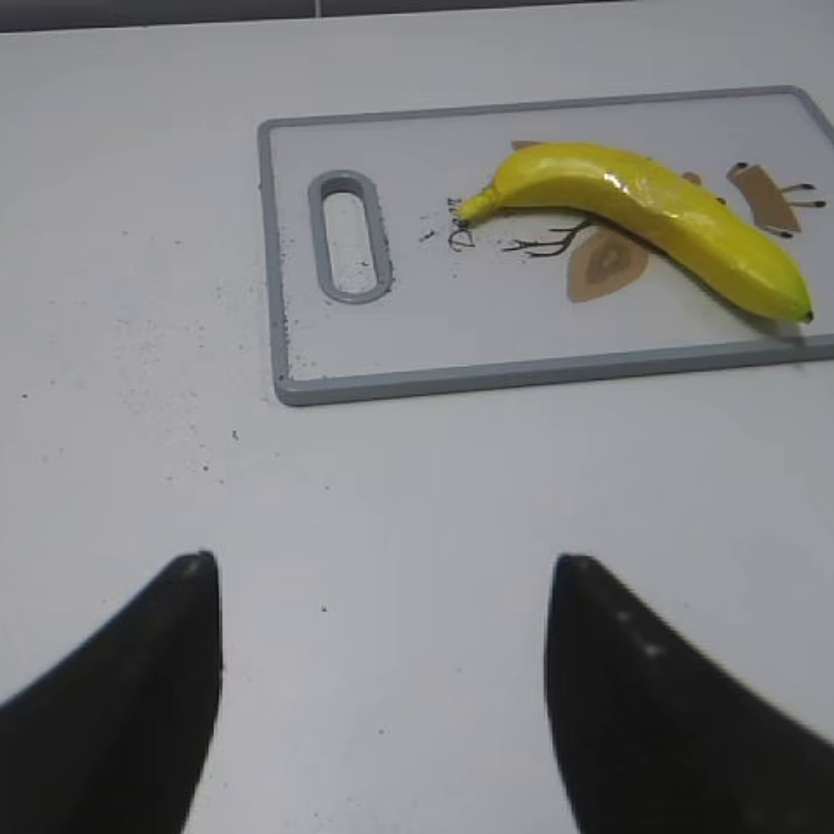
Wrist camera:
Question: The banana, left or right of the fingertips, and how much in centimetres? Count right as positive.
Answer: +13.2

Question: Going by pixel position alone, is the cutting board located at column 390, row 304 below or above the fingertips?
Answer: above

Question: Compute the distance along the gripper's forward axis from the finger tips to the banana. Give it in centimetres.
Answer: 37.4

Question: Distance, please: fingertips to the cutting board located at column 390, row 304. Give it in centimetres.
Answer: 34.2

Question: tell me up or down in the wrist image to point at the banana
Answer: up

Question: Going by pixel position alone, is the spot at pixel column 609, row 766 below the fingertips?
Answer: yes

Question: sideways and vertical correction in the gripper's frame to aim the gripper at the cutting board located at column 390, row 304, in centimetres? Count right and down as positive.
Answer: [+0.7, +4.2]

